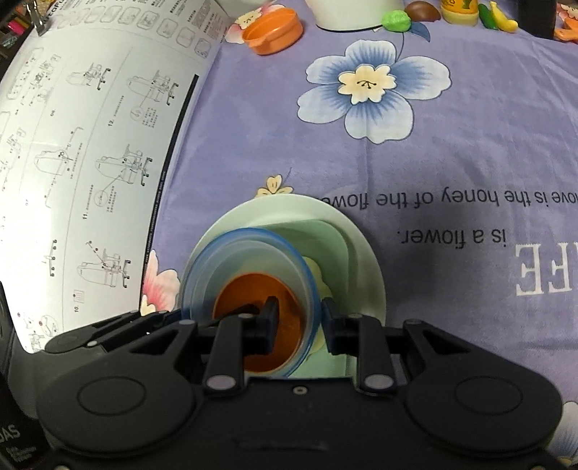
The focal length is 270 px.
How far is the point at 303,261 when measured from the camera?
0.484 feet

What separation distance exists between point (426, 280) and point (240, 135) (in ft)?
0.821

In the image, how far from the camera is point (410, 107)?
218 mm

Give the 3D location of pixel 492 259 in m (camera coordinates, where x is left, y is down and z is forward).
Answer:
(-0.140, 0.015, 0.157)

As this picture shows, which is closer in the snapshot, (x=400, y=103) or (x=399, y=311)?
(x=399, y=311)

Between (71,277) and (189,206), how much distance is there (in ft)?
0.707

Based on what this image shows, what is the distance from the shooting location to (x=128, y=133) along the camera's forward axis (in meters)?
0.310

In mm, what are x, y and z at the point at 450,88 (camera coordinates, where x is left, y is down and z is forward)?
(-152, -151, 206)

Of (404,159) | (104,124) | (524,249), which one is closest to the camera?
(524,249)

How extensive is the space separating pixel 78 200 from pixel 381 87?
1.331ft

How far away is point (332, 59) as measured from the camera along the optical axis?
10.91 inches

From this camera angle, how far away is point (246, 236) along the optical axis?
0.161 m

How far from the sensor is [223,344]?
0.238 feet

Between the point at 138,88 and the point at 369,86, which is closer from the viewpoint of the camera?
the point at 369,86

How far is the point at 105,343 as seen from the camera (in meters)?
0.126

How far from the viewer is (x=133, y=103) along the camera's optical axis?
1.000 feet

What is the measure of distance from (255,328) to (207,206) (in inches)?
8.62

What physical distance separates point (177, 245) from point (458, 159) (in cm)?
30.0

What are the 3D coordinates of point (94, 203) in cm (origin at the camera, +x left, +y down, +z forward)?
(28.4, -4.9, 29.0)

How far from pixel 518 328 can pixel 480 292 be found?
0.140ft

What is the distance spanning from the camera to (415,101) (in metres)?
0.218

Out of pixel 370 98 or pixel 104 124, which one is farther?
pixel 104 124

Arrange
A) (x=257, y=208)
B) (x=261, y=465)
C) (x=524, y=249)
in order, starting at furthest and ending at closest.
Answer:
(x=257, y=208)
(x=524, y=249)
(x=261, y=465)
